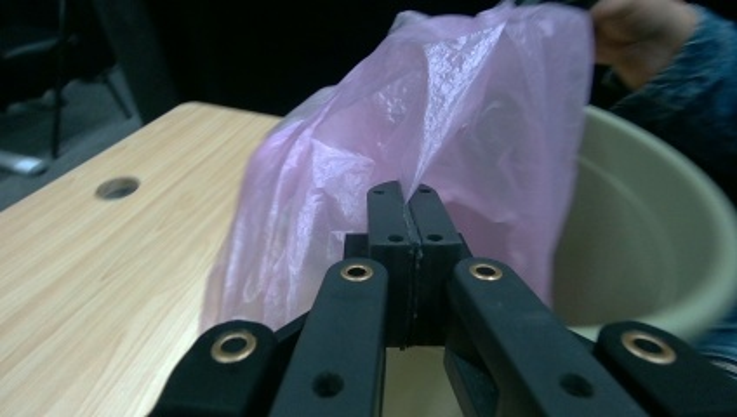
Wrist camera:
Query: Where along the depth axis is the bag at x=433, y=113, counting from the camera in centimeters? Leave out the unit.
Result: 13.5
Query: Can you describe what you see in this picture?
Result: Your black gripper is at a thin pink plastic bag in front of a pale round bin, with a light wooden table to the left and a person's hand at the upper right.
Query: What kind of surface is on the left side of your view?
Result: A light wood-grain tabletop
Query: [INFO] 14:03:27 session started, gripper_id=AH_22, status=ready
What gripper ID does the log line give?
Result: AH_22
Query: Need depth of the bin at x=644, y=233 from the camera. Measure in centimeters. Leave out the unit.
Result: 21.0
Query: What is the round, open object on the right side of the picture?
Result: A pale bin or bucket
